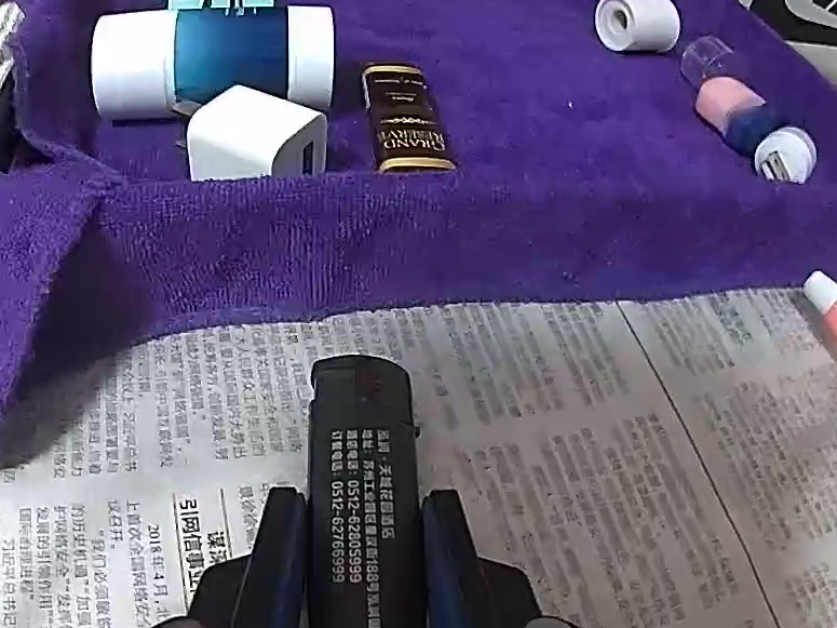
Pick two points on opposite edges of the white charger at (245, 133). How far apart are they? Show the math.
Real size ≈ 3.7 cm
Endpoints: (186, 133), (326, 133)
Size in pixels = 326 − 186 = 140 px
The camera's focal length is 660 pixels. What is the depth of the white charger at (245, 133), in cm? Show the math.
Depth = focal length × real size ÷ size in pixels = 660 × 3.7 ÷ 140 = 17.4 cm
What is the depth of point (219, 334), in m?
0.16
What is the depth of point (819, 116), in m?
0.23
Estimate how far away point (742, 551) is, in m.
0.13
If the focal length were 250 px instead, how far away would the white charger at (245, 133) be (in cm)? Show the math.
Depth = focal length × real size ÷ size in pixels = 250 × 3.7 ÷ 140 = 6.6 cm
